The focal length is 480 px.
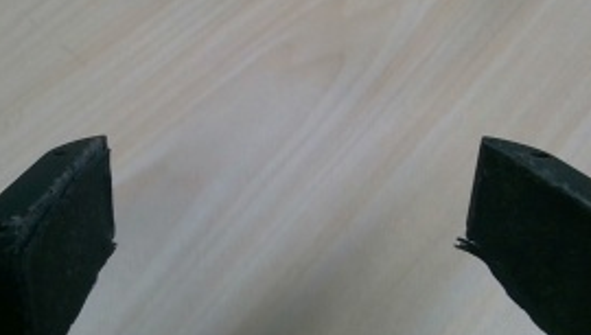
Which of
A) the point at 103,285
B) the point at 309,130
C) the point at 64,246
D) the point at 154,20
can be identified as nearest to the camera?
the point at 64,246

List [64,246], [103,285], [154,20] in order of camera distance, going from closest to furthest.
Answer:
[64,246] → [103,285] → [154,20]

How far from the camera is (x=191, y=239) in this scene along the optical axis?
0.552 feet

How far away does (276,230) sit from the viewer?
171 mm

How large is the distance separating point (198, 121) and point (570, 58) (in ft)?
0.52

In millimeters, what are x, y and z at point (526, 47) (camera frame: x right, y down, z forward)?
(98, -52, 209)

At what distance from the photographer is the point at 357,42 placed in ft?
0.68

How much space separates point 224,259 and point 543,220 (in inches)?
4.23

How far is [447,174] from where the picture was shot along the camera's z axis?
182mm

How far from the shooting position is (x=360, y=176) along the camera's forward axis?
0.593ft

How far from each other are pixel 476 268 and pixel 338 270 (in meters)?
0.05

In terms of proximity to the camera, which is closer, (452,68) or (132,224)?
(132,224)

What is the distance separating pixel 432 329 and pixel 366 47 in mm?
115

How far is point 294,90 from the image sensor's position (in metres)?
0.20

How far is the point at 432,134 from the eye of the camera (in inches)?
7.44

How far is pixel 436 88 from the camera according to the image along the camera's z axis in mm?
198

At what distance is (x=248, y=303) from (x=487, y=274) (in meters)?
0.08

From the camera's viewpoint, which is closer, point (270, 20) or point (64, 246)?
point (64, 246)

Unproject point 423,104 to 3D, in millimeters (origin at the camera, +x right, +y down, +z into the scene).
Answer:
(51, -26, 195)

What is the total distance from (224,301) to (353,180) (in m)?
0.06

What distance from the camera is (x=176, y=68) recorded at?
0.656ft

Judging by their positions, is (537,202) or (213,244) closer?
(537,202)

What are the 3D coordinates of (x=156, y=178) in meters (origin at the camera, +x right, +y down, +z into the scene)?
(-0.053, 0.004, 0.178)
